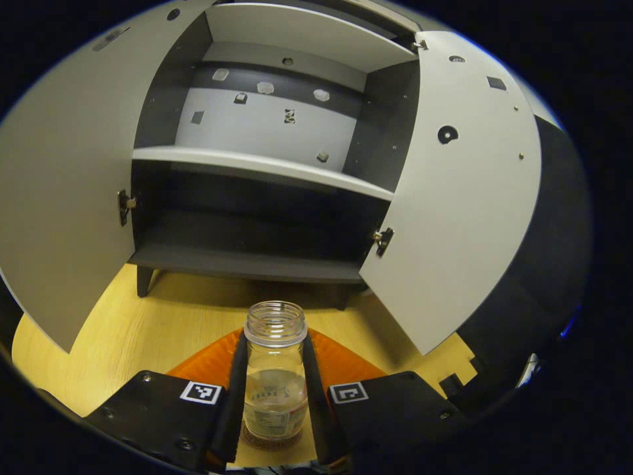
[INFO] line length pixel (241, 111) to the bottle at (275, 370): 586 mm
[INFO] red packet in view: No
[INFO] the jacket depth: No jacket visible
